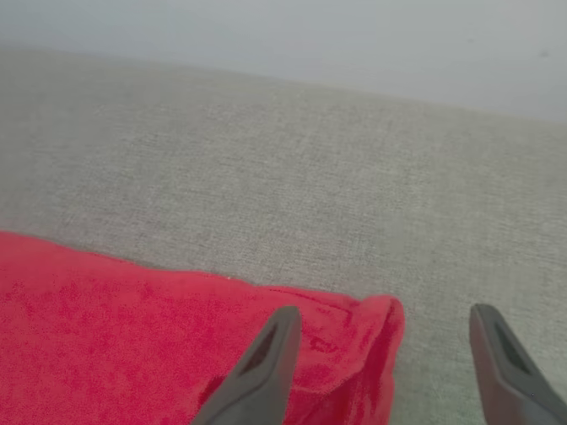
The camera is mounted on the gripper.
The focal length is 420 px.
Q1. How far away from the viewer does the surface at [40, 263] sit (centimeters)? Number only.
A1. 21.0

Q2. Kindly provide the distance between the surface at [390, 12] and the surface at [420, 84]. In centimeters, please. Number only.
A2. 8.3

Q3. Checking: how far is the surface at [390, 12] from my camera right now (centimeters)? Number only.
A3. 39.8

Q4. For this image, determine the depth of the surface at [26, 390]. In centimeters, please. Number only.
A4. 17.6

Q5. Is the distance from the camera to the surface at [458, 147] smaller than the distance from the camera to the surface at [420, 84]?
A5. Yes

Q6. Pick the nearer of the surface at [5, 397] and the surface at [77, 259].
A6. surface at [5, 397]

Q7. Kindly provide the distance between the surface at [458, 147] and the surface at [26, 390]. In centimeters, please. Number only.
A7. 23.1

